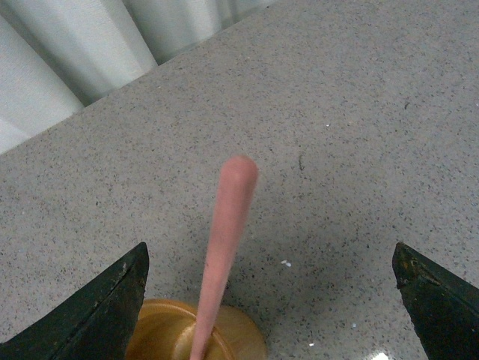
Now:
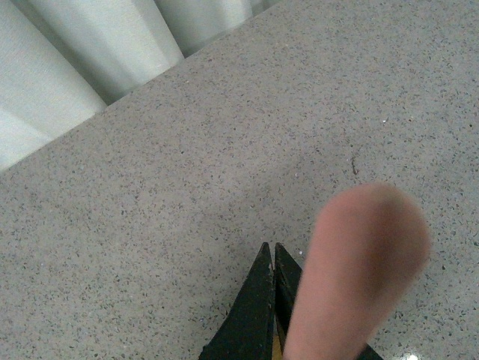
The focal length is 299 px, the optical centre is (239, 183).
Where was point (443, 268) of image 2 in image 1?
[368, 246]
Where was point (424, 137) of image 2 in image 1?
[359, 139]
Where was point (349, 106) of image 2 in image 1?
[299, 112]
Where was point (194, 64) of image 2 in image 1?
[166, 71]
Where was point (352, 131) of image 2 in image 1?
[300, 133]
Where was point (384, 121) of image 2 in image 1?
[327, 125]
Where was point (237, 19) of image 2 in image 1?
[206, 33]
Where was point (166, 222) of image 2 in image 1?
[136, 211]
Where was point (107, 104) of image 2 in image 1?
[84, 105]
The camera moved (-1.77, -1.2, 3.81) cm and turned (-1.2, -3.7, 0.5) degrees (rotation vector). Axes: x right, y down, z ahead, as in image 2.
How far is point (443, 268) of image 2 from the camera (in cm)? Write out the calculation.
Match in image 1: (368, 246)
Lens distortion: small
Corrected for the turn = (368, 246) rotated by (1.2, 3.7, -0.5) degrees = (392, 240)
Parallax in x = 392 - 443 = -51 px
Pixels from centre = 392 - 239 = 153 px
Depth = (focal length * move right - pixels from centre * move ahead) / parallax = (299 * (-1.77) - 153 * 3.81) / (-51) = (-529.23 - 582.93) / (-51) = -1112.16 / (-51) = 21.8 cm
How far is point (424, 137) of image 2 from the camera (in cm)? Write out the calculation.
Match in image 1: (359, 139)
Lens distortion: small
Corrected for the turn = (359, 139) rotated by (1.2, 3.7, -0.5) degrees = (382, 130)
Parallax in x = 382 - 424 = -42 px
Pixels from centre = 382 - 239 = 143 px
Depth = (focal length * move right - pixels from centre * move ahead) / parallax = (299 * (-1.77) - 143 * 3.81) / (-42) = (-529.23 - 544.83) / (-42) = -1074.06 / (-42) = 25.6 cm
